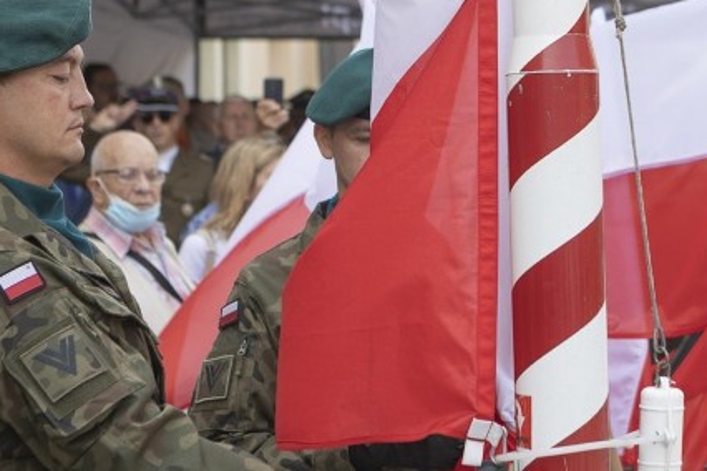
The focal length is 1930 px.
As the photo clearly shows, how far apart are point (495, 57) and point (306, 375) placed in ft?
1.92

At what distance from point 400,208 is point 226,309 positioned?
0.91 m

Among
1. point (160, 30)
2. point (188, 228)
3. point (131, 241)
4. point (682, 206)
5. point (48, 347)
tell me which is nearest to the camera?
point (48, 347)

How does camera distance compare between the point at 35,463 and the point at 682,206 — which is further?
the point at 682,206

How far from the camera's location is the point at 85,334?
2.79 metres

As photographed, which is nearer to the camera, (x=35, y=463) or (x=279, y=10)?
(x=35, y=463)

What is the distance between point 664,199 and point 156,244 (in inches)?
97.8

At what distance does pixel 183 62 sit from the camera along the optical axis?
1434cm

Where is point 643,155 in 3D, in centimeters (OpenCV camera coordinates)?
(70, -19, 462)

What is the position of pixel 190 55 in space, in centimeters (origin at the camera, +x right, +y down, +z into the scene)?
(-121, -134, 1442)

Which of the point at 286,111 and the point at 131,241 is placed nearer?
the point at 131,241

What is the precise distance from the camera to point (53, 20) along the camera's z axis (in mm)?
2996

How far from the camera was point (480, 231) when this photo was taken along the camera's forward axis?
3.00 meters

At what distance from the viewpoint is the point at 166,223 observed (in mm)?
9819

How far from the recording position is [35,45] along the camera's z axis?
3.00 metres

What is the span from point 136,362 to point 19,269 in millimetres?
220

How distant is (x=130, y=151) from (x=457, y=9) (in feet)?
11.5

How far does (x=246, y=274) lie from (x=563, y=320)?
3.35 feet

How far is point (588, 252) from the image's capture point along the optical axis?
299cm

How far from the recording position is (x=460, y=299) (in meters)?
2.98

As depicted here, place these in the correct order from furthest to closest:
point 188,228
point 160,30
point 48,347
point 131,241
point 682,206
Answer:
point 160,30 → point 188,228 → point 131,241 → point 682,206 → point 48,347

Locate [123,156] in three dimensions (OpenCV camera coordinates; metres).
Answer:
(-0.76, -0.26, 6.43)

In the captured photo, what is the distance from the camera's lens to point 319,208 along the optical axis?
386 centimetres
